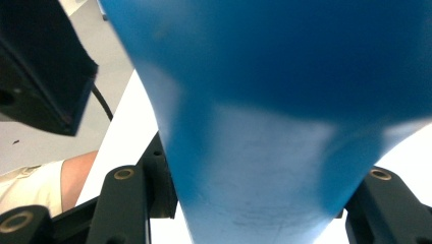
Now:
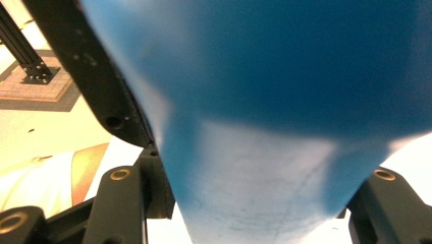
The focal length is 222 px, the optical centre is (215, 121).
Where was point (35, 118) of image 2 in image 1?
[20, 129]
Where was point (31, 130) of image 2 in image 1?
[16, 141]
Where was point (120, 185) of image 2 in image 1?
on the gripper
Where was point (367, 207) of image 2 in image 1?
on the gripper
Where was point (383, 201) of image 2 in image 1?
on the gripper
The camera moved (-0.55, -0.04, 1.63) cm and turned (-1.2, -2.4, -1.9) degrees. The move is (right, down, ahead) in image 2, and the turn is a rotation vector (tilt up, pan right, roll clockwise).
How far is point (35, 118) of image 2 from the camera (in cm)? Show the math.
Same point in image 1: (20, 129)
Lens distortion: small
Without the rotation = (20, 129) rotated by (1.2, 2.4, 1.9) degrees = (36, 118)
Disparity in x = 36 − 35 = 1 px, too small to triangulate
Estimated depth ≈ 128.3 cm
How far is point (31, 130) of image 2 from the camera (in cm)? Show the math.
Same point in image 1: (16, 141)
Lens distortion: small
Without the rotation = (16, 141) rotated by (1.2, 2.4, 1.9) degrees = (32, 129)
Disparity in x = 32 − 31 = 1 px, too small to triangulate
Estimated depth ≈ 122.7 cm
